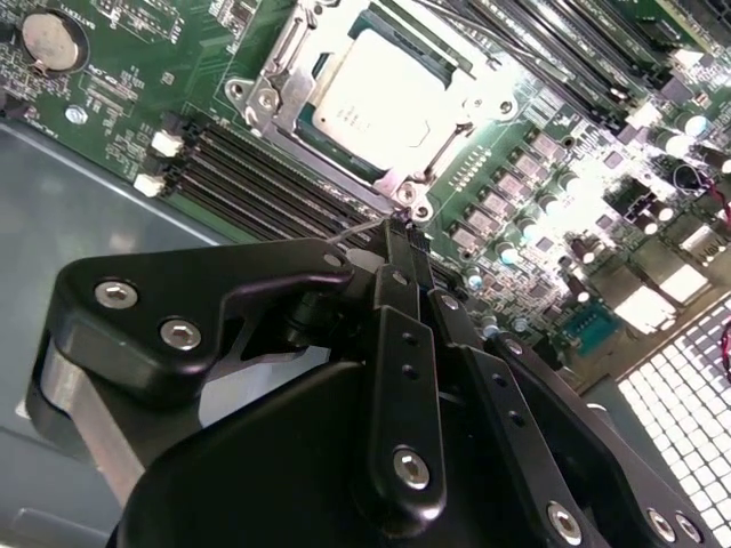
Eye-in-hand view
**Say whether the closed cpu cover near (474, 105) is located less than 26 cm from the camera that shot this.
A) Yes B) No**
A

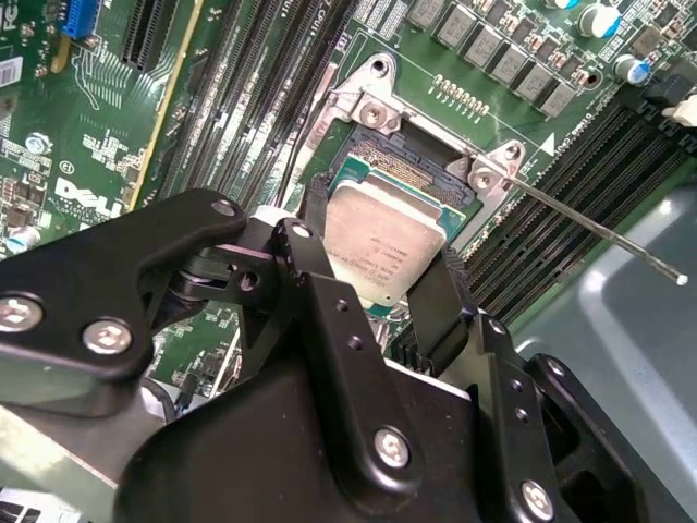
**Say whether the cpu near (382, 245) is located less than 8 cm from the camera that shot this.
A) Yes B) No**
B

